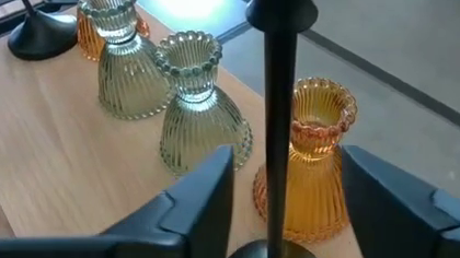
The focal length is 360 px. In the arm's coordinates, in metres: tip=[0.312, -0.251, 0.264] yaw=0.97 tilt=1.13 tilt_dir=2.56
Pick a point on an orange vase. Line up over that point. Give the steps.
Orange vase: pixel (309, 160)
Going straight down, the gripper lands at: (295, 166)
Gap right in the image ≈ 0.012 m
Gap up in the image ≈ 0.051 m
Image right, in the arm's axes = (cos(yaw), sin(yaw)) = (cos(0.97), sin(0.97)) = (0.565, 0.825)
Image up, in the arm's axes = (-sin(yaw), cos(yaw)) = (-0.825, 0.565)
Move = gap right × image right + gap up × image up = 0.012 × (0.565, 0.825) + 0.051 × (-0.825, 0.565) = (-0.035, 0.039) m
Goal = tip + move = (0.312, -0.251) + (-0.035, 0.039) = (0.277, -0.212) m
Distance to move = √((-0.035)² + 0.039²) = 0.052 m
Lined up before the move (within 0.02 m)? 0.052 ≥ 0.02, so no
